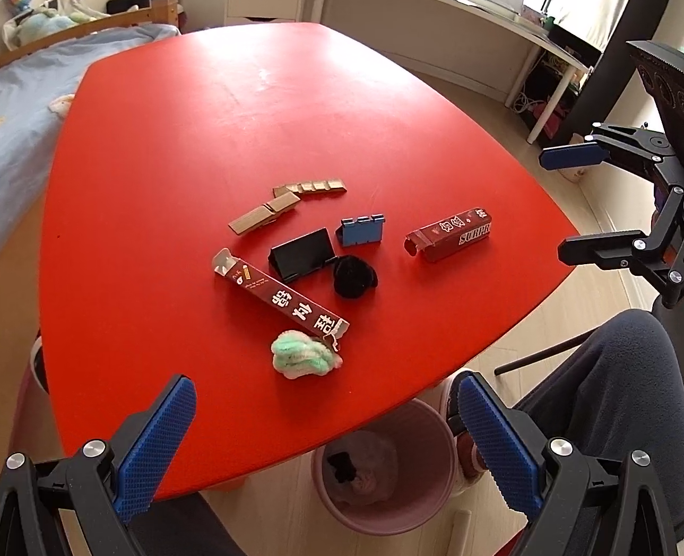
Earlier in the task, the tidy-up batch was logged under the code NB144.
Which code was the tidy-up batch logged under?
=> NB144
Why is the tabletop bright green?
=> The tabletop is not green; it is red.
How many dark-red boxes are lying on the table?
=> Two
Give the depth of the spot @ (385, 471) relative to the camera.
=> 54.4 cm
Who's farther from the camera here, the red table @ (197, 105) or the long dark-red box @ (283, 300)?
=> the red table
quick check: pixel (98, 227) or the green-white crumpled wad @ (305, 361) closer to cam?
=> the green-white crumpled wad @ (305, 361)
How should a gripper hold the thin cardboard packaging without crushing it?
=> Gently, with light pressure on its sides
